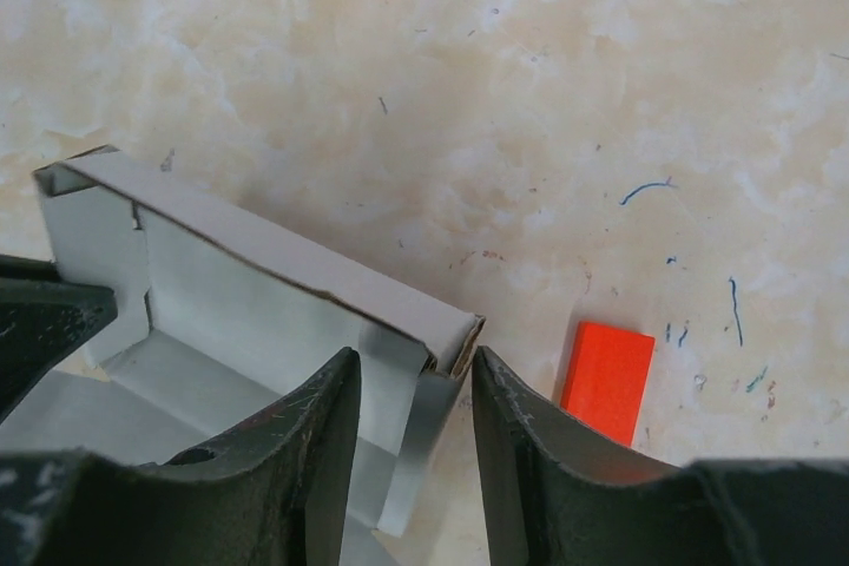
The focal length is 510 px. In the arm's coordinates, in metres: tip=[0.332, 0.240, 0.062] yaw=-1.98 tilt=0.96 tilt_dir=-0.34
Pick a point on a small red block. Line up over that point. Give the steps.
Small red block: at (609, 381)
Going straight down, the gripper lands at: (430, 351)
Offset right in the image ≈ 0.063 m
Offset up in the image ≈ -0.010 m
Image right, in the arm's axes = (cos(yaw), sin(yaw)) = (cos(-1.98), sin(-1.98)) = (-0.398, -0.917)
Image up, in the arm's axes = (-sin(yaw), cos(yaw)) = (0.917, -0.398)
Move = offset right × image right + offset up × image up = 0.063 × (-0.398, -0.917) + (-0.010) × (0.917, -0.398) = (-0.034, -0.054) m
Goal = tip + move = (0.332, 0.240) + (-0.034, -0.054) = (0.298, 0.186) m
Length of the move = √((-0.034)² + (-0.054)²) = 0.064 m
Lined up before the move (within 0.02 m)? 0.064 ≥ 0.02, so no
